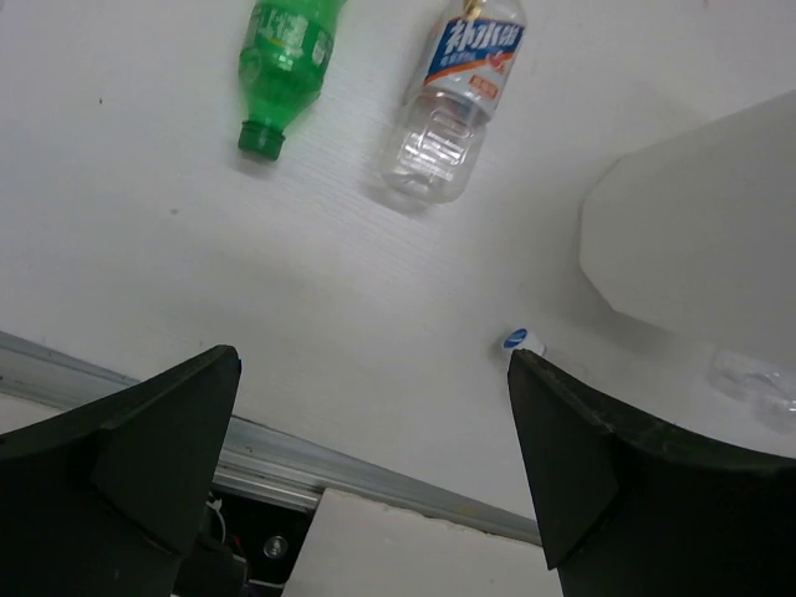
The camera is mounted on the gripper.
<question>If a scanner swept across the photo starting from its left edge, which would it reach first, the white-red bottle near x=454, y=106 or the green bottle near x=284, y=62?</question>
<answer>The green bottle</answer>
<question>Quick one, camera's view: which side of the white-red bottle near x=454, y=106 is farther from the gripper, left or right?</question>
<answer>Right</answer>
